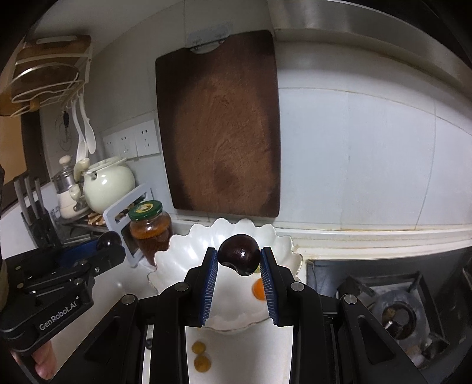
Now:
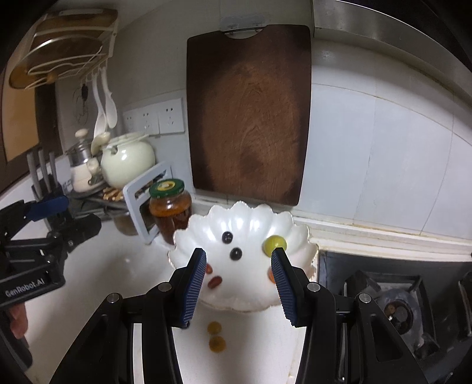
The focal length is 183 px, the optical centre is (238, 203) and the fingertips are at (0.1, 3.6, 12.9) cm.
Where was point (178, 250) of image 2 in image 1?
[159, 270]
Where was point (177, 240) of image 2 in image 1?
[158, 261]
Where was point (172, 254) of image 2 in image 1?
[153, 276]
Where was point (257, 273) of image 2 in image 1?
[242, 289]
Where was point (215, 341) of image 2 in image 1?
[198, 361]
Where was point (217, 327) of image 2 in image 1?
[201, 347]
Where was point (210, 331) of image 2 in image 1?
[194, 350]
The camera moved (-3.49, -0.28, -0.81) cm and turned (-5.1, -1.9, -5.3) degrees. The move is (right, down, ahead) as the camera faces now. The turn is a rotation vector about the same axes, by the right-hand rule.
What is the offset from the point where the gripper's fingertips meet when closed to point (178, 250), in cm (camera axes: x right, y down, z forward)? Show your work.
In image 1: (159, 270)
Lens distortion: too large to triangulate
Estimated depth ~ 33.9 cm
Right of the camera ~ -11.9 cm
Down from the camera ~ 9.3 cm
From the fingertips = (right, down, depth) - fingertips = (-11.9, 9.3, 33.9) - (0.1, 3.6, 12.9) = (-12.0, 5.7, 21.0) cm
Between the fingers? no
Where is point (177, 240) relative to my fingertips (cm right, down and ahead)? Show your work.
In image 1: (158, 261)
Lens distortion: too large to triangulate
Estimated depth ~ 35.2 cm
Right of the camera ~ -12.5 cm
Down from the camera ~ 7.6 cm
From the fingertips = (right, down, depth) - fingertips = (-12.5, 7.6, 35.2) - (0.1, 3.6, 12.9) = (-12.6, 4.0, 22.3) cm
Between the fingers? no
